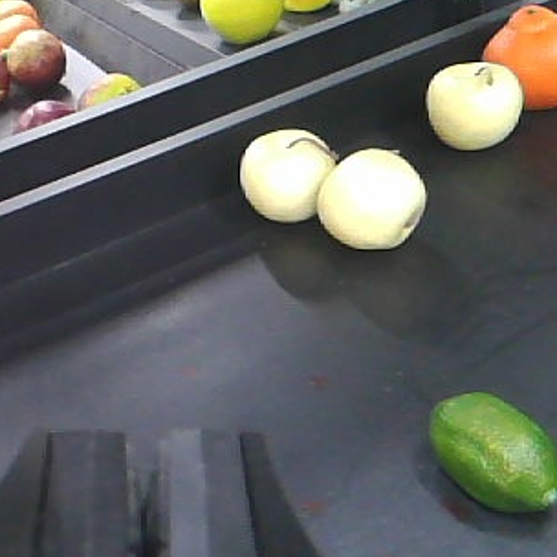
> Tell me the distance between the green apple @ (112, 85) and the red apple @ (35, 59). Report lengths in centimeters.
around 21.7 cm
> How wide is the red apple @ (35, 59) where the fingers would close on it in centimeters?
around 7.5 cm
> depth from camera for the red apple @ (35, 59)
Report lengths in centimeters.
around 114.6 cm
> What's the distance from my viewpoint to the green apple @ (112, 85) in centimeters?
around 96.8 cm
